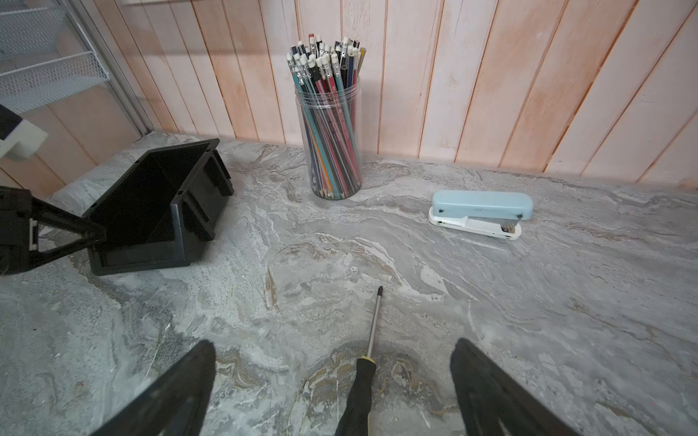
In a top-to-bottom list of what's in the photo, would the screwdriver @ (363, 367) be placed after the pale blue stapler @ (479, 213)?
yes
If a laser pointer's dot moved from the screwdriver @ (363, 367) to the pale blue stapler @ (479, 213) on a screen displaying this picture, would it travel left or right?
right
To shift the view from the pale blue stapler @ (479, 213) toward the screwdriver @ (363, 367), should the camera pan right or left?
left
